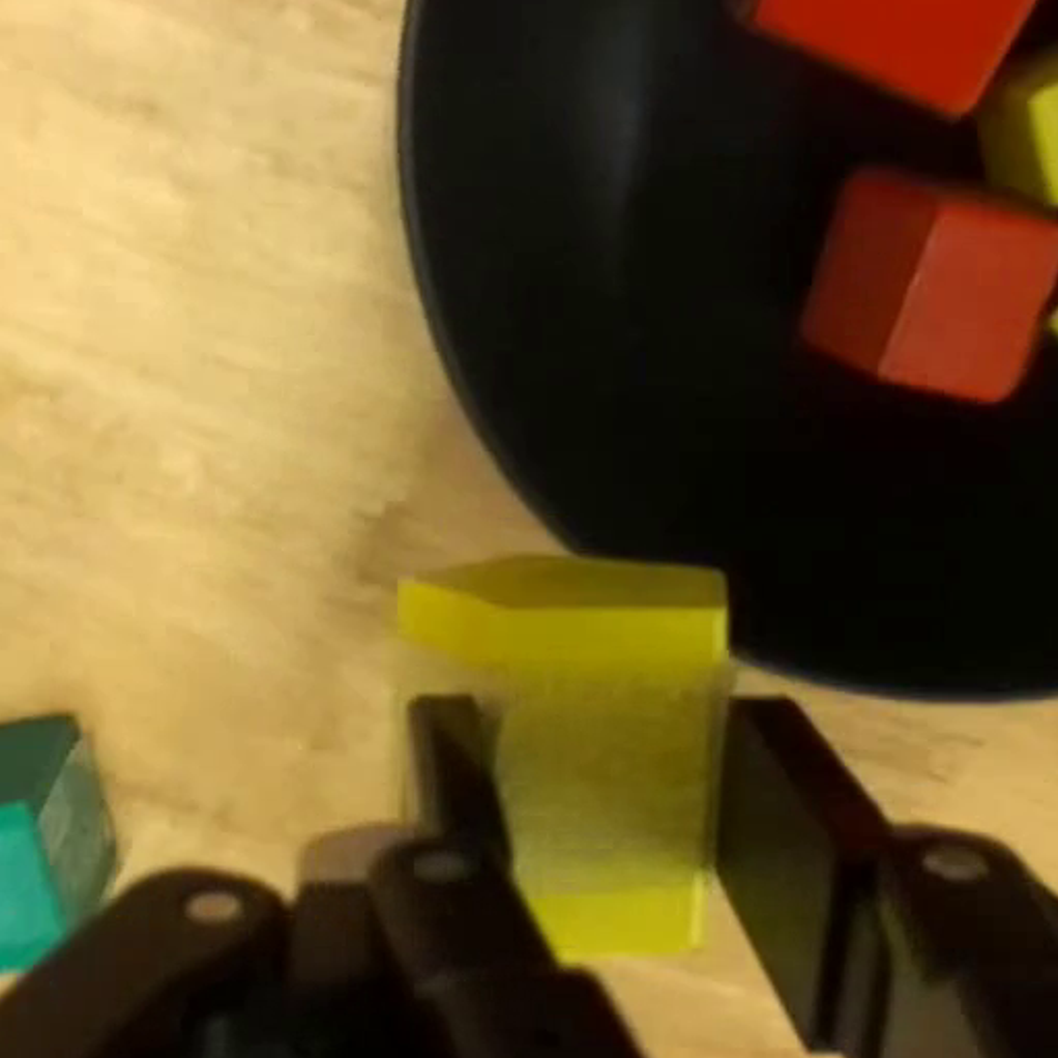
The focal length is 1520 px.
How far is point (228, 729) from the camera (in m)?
0.32
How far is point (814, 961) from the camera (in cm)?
13.9
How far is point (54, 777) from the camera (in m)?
0.30
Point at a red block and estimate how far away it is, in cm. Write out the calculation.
Location: (941, 259)
Edge pixels: (821, 249), (1040, 320)
Size in pixels = √((1040 - 821)² + (320 - 249)²) = 230 px
Actual size ≈ 3.6 cm
Distance = focal length × actual size / size in pixels = 1520 × 3.6 / 230 = 23.8 cm
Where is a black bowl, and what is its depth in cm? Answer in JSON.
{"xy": [1005, 549], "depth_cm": 24.8}
